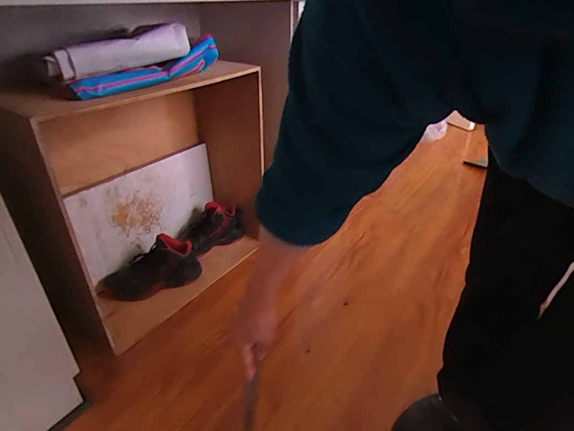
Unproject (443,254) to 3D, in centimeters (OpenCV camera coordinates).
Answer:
(55.2, 13.9, 130.9)

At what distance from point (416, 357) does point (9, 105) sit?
3.336ft

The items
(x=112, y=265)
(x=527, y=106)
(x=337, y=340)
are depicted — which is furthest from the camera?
(x=112, y=265)

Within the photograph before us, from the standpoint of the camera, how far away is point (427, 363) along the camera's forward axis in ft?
2.986

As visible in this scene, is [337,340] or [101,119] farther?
[337,340]

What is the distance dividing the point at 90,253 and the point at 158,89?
0.526 metres

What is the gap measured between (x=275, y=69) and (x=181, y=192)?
505 millimetres

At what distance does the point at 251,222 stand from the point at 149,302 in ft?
1.430

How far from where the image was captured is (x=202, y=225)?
4.062 feet

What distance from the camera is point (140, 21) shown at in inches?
36.77

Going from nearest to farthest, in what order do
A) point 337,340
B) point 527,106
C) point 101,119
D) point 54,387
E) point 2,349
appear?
point 527,106 → point 2,349 → point 54,387 → point 101,119 → point 337,340

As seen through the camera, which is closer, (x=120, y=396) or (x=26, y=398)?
(x=26, y=398)

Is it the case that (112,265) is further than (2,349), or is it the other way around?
(112,265)

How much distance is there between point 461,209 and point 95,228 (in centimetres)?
130.3

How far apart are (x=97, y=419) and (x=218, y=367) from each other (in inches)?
10.61

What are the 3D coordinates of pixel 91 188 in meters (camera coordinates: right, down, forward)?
(-0.512, -0.070, 0.972)

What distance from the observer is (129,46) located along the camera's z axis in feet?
2.378

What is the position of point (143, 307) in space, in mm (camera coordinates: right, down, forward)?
(-408, 261, 1056)

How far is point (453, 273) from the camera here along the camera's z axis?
1.228 metres

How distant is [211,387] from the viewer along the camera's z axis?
85.9 centimetres

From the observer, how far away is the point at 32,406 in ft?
2.423

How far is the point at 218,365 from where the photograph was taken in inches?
35.88

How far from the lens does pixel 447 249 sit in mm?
1342
